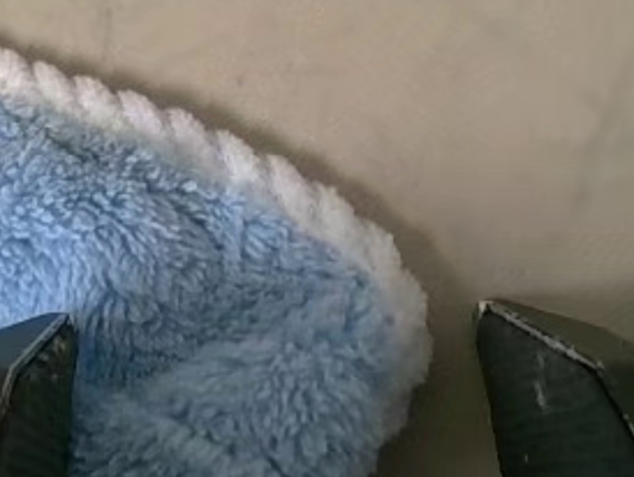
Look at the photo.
range to point [45, 79]: 11.0 cm
3D distance between point [274, 448] and point [355, 142]: 3.7 cm
point [285, 121] z distance from camera: 10.9 cm
measured depth of point [274, 448]: 9.0 cm
